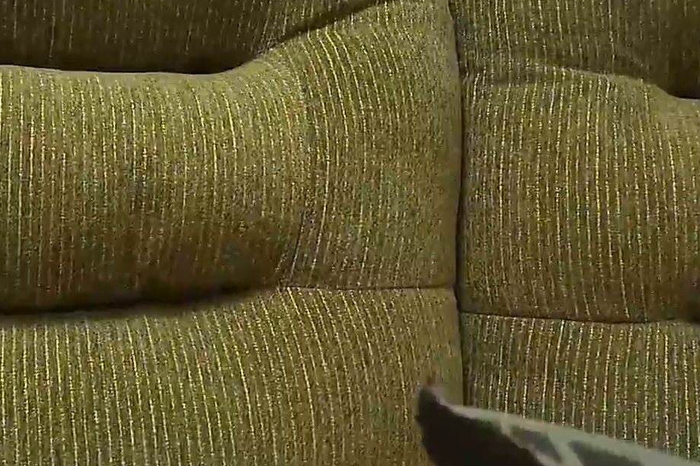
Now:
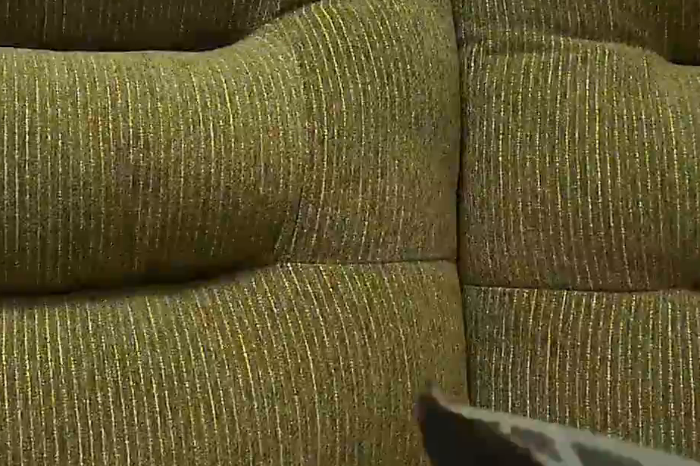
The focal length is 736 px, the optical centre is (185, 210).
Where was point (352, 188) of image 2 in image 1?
[353, 214]
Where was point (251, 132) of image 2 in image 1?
[254, 155]
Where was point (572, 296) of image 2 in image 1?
[569, 325]
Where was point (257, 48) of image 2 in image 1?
[262, 72]
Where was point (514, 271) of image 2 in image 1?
[512, 299]
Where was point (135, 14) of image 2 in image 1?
[142, 36]
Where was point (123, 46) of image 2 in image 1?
[129, 67]
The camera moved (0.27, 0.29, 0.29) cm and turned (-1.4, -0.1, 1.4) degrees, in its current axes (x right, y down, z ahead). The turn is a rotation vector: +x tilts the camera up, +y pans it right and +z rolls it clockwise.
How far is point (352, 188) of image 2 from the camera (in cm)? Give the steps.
Same point in image 1: (353, 214)
Lens distortion: small
Without the rotation = (353, 214) rotated by (1.4, 0.1, -1.4) degrees = (354, 192)
Shift in y = 192 - 188 = 4 px, too small to triangulate
Depth ≈ 57.3 cm
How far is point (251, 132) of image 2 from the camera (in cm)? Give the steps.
Same point in image 1: (254, 155)
Lens distortion: small
Without the rotation = (254, 155) rotated by (1.4, 0.1, -1.4) degrees = (254, 135)
Shift in x = 254 - 251 = 3 px, too small to triangulate
Depth ≈ 56.2 cm
